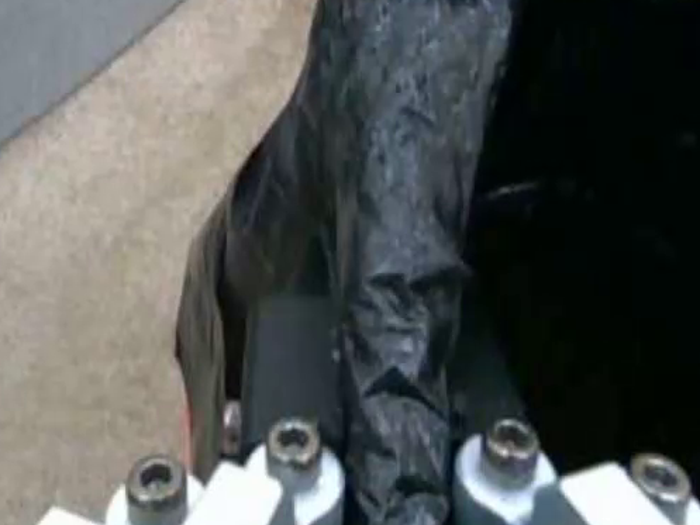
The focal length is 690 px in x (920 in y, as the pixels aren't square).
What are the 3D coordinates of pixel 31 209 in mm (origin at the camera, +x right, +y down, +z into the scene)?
(-257, -33, 532)

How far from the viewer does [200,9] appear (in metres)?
0.695

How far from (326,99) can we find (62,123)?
0.522m

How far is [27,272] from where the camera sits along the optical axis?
0.506m

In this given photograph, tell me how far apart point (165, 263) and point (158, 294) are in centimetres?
2.4

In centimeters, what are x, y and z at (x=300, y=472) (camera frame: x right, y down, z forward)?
(-0.7, 2.1, 9.2)

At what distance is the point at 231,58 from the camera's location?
0.679 meters

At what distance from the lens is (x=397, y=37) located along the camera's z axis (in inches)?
4.47

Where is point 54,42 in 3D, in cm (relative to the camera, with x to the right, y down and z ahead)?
(-24.1, -13.4, 53.9)

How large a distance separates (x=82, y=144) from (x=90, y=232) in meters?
0.073

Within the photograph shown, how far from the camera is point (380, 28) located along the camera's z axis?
114 mm

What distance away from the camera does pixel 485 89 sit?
11.5 cm

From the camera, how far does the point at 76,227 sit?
0.538m

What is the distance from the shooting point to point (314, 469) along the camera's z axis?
3.64 inches

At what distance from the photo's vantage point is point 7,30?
1.605 feet
